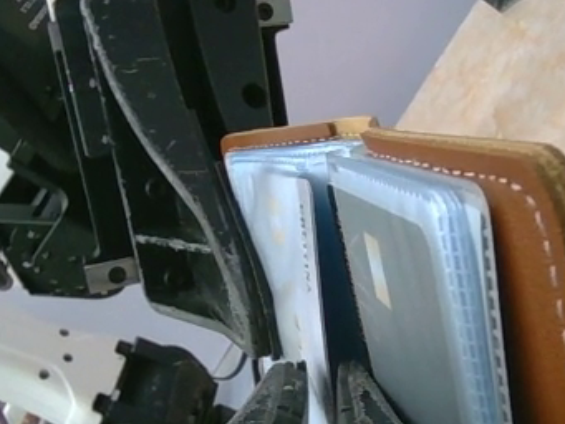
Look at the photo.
Give the depth of the surface at (300, 274) relative to the camera. Give it in cm.

~15.4 centimeters

Tell me the distance from the viewpoint to the surface at (277, 242). Give it in cm.

~16.7 centimeters

Distance of the surface at (15, 130) relative to the surface at (277, 242), in cm?

~19.3 centimeters

Would you say the surface at (15, 130) or the surface at (246, 330) is farther from the camera?

the surface at (15, 130)

How far is it from the surface at (265, 277) over to the surface at (325, 194), in cm?

~4.9 centimeters

I need to know which is nearer the camera, the surface at (265, 277) or the surface at (506, 249).

the surface at (506, 249)

